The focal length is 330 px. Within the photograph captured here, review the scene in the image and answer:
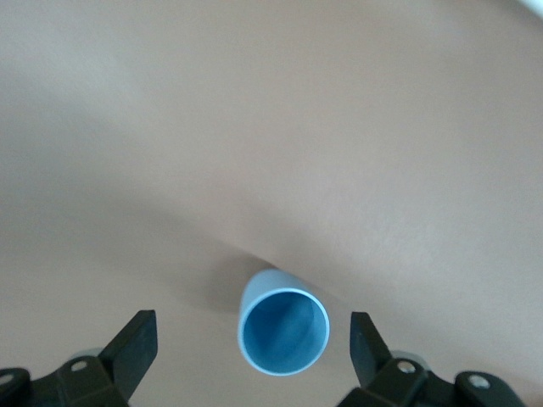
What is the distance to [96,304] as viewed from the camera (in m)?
0.35

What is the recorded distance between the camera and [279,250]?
372 mm

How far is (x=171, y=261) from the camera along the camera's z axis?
1.175 feet

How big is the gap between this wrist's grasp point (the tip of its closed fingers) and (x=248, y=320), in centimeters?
17.7

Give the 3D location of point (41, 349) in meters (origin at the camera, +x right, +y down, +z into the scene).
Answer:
(-0.250, 0.153, 0.350)

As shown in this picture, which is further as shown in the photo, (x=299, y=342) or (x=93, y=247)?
(x=93, y=247)

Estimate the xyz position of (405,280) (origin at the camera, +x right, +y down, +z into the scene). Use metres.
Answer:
(0.159, 0.088, 0.395)

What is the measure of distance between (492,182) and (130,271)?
1.429 ft

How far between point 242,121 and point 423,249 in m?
0.26

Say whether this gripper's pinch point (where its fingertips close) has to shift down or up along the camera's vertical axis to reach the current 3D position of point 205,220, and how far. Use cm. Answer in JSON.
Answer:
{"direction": "up", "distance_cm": 4.7}

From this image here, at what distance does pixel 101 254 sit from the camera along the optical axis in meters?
0.35

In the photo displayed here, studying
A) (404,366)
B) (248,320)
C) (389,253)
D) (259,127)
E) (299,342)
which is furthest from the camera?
(389,253)

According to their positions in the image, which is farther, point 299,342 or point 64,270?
point 64,270

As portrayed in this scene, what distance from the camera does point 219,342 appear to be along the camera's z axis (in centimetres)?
37.4

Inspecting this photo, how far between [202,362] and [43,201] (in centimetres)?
24.3

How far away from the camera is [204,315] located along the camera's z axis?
1.209 ft

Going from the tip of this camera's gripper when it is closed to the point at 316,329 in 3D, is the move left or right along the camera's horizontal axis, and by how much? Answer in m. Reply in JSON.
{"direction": "right", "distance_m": 0.049}

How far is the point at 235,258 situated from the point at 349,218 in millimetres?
137

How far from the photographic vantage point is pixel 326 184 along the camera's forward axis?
37.1 cm

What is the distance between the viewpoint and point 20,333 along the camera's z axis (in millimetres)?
345

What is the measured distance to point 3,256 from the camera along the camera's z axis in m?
0.34

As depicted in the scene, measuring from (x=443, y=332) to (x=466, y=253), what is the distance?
0.338 ft

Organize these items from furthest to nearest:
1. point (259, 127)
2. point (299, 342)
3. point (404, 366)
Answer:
point (259, 127), point (299, 342), point (404, 366)

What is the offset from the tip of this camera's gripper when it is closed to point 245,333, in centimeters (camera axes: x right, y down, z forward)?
(-1.5, 4.8, 12.2)

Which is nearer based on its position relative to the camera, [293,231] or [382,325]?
[293,231]

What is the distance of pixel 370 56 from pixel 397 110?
0.07 meters

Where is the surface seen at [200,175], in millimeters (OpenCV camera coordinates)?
(-79, -34, 353)
